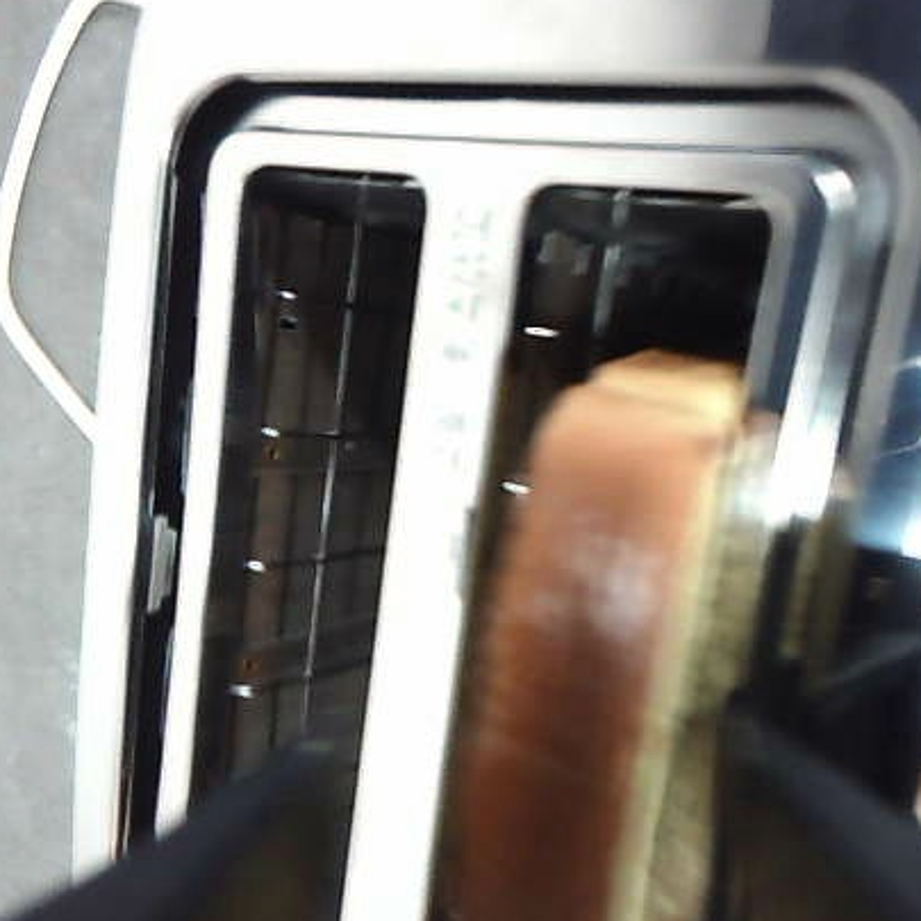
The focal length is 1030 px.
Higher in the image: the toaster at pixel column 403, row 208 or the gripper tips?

The toaster at pixel column 403, row 208 is higher in the image.

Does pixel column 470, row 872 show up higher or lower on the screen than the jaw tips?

In the photo, pixel column 470, row 872 appears lower than the jaw tips.

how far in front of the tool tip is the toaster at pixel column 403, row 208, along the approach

Around 6.6 cm forward.

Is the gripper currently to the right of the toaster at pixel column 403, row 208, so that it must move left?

yep

